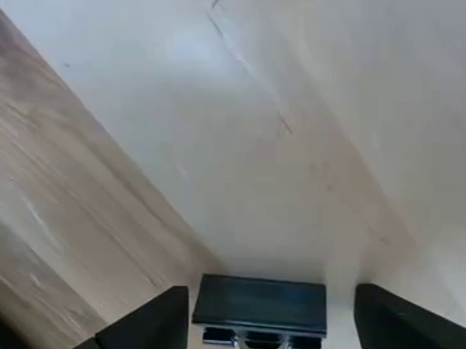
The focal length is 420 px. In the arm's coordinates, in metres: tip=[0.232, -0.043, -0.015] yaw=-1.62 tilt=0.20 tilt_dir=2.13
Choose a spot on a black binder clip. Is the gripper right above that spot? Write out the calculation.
Black binder clip: pixel (256, 313)
Where the gripper would land: (276, 306)
Offset right in the image: about -0.003 m
Offset up in the image: about 0.007 m
Image right, in the arm's axes = (cos(yaw), sin(yaw)) = (cos(-1.62), sin(-1.62)) = (-0.049, -0.999)
Image up, in the arm's axes = (-sin(yaw), cos(yaw)) = (0.999, -0.049)
Move = offset right * image right + offset up * image up = -0.003 * (-0.049, -0.999) + 0.007 * (0.999, -0.049) = (0.007, 0.003) m
Goal = tip + move = (0.232, -0.043) + (0.007, 0.003) = (0.239, -0.040) m
Distance to move = sqrt(0.007^2 + 0.003^2) = 0.008 m
Lined up (within 0.02 m)? 0.008 < 0.02, so yes
